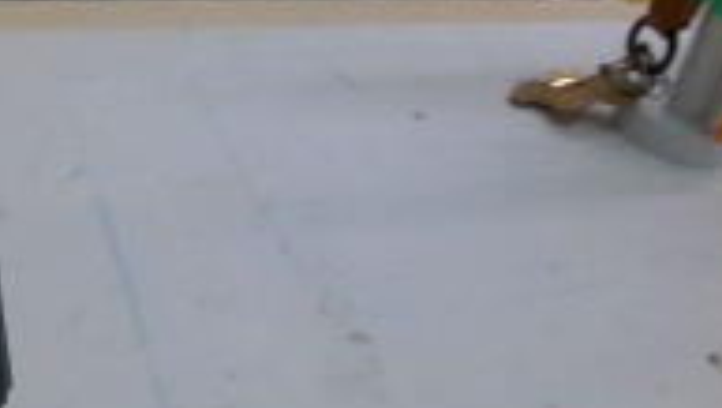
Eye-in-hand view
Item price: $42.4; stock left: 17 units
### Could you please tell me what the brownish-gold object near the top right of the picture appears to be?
It looks like a key.

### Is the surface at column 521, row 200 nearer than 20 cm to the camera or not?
no

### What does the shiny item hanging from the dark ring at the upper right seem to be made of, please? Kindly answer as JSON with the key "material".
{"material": "metal"}

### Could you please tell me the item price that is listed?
$42.4

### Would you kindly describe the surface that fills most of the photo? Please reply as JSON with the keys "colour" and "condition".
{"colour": "white or pale grey", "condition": "marked with faint blue lines and small dark specks"}

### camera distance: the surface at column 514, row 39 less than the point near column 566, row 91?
no

